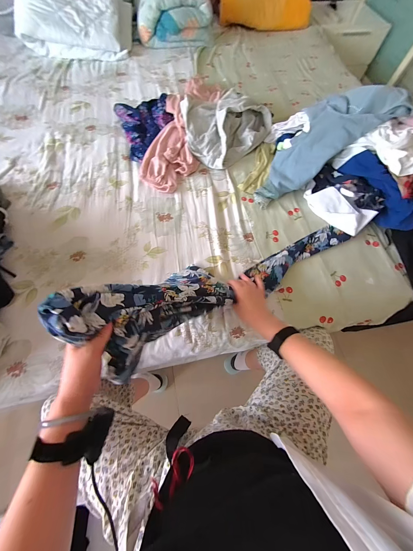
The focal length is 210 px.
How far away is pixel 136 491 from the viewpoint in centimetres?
39.8

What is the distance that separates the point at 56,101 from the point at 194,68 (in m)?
0.650

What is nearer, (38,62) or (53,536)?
(53,536)

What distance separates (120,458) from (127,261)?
0.457 metres

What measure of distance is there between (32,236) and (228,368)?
871 millimetres

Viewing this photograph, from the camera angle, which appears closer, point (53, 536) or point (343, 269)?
point (53, 536)

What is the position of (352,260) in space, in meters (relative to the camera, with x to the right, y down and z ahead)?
(0.456, -0.047, 0.669)

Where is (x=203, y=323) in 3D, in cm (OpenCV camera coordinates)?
(-0.7, 12.6, 56.2)

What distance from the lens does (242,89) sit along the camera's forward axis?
1030mm

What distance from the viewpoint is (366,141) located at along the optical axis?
657mm

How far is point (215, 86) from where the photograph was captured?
96.1 centimetres

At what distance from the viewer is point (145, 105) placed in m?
0.862

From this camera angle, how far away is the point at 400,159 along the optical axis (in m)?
0.601

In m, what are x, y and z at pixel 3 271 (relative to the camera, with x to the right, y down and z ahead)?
(-0.542, -0.009, 0.573)

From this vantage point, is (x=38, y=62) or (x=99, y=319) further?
(x=38, y=62)

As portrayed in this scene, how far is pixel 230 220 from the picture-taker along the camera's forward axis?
700 mm

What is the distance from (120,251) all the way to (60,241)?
7.20 inches

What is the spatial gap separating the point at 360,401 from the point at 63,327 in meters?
0.406

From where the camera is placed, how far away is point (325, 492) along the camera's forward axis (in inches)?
8.28

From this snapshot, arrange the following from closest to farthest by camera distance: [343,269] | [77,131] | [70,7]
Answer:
[343,269] → [77,131] → [70,7]

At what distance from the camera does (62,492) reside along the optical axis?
27.5 cm

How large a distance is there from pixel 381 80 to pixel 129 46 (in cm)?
183.4

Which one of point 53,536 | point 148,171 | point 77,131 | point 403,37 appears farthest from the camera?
point 403,37
